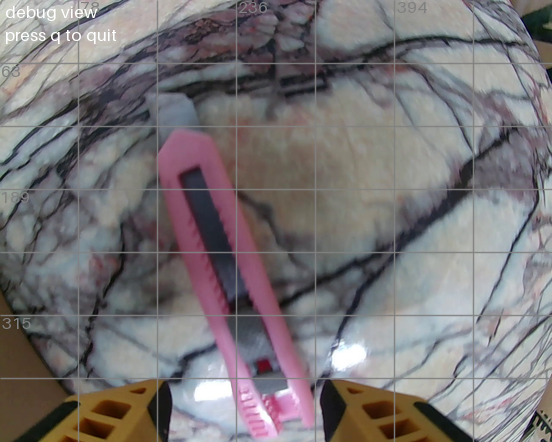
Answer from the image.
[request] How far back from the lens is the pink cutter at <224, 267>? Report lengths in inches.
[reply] ~4.2 in.
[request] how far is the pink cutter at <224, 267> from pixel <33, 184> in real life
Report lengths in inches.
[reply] ~4.4 in.
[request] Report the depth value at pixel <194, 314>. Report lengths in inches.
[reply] ~4.7 in.
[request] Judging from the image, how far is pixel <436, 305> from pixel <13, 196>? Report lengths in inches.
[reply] ~9.0 in.
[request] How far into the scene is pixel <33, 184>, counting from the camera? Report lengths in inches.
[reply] ~4.6 in.
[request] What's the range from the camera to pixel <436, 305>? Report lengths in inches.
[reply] ~4.4 in.
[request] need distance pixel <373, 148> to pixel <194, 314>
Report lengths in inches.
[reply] ~4.0 in.
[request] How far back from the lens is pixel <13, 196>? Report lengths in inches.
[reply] ~4.7 in.
